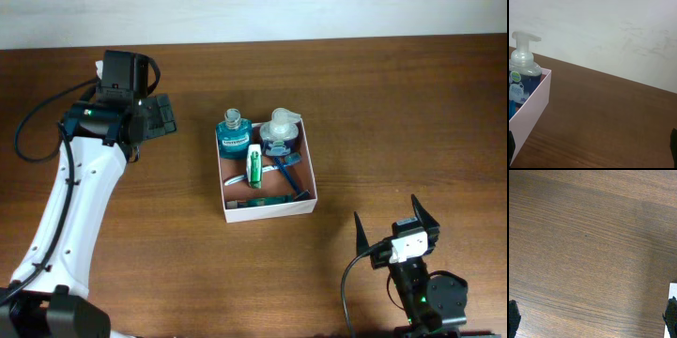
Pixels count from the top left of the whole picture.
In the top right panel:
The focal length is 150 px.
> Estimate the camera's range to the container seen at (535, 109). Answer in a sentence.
I'd estimate 286 millimeters.
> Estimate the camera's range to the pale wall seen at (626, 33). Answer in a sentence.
I'd estimate 558 millimeters.
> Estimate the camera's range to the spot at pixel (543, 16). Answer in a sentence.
I'd estimate 578 millimeters.
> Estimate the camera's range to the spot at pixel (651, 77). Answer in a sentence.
I'd estimate 618 millimeters.
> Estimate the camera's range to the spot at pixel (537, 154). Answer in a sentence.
I'd estimate 258 millimeters.
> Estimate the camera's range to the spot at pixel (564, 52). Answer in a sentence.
I'd estimate 632 millimeters.
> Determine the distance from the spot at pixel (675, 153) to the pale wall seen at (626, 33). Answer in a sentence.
They're about 524 millimeters apart.
